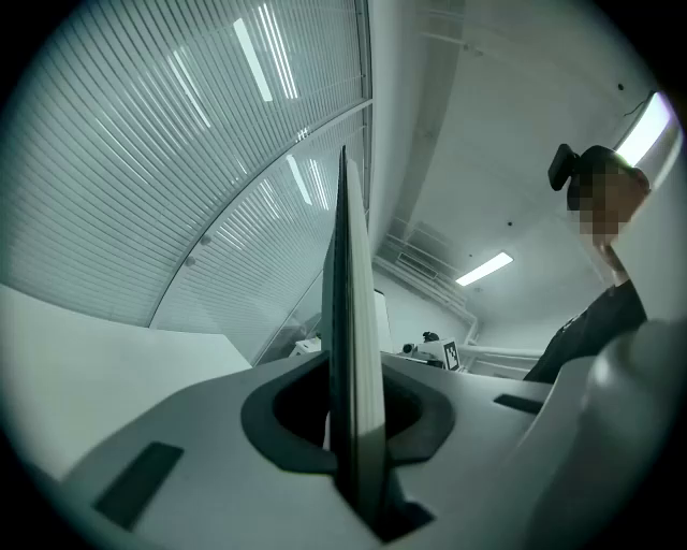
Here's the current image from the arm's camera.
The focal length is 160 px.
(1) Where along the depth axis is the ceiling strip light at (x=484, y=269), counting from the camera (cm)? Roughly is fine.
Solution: 226 centimetres
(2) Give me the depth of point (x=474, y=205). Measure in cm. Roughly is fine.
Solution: 192 centimetres
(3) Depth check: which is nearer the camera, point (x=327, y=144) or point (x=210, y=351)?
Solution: Point (x=210, y=351)
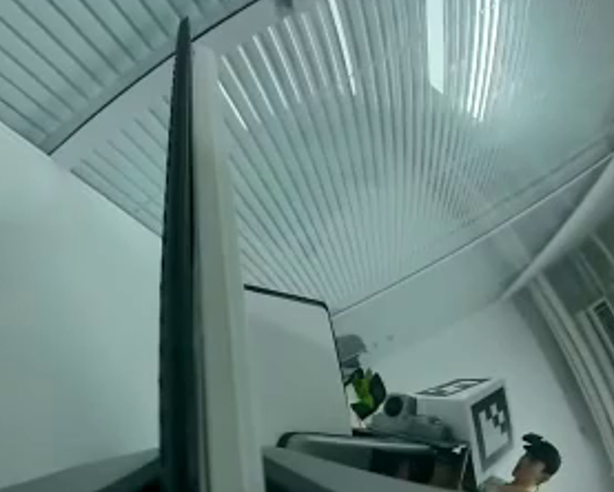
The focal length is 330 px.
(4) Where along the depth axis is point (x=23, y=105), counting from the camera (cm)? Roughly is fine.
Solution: 27 centimetres
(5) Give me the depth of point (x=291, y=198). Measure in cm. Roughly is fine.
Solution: 66 centimetres
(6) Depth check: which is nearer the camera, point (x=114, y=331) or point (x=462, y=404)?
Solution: Point (x=462, y=404)
